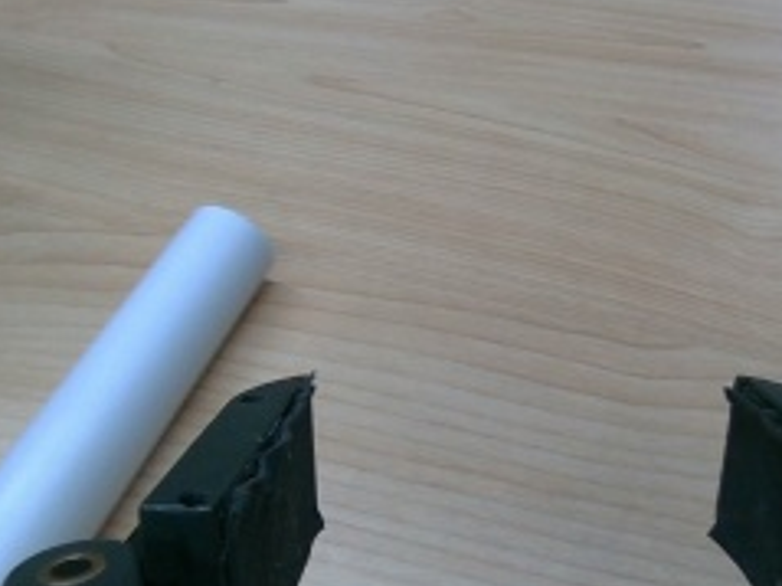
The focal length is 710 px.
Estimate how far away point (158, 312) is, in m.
0.17
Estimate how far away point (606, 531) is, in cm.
15.9
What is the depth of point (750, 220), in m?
0.21
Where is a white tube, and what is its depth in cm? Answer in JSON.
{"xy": [50, 492], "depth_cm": 14.8}
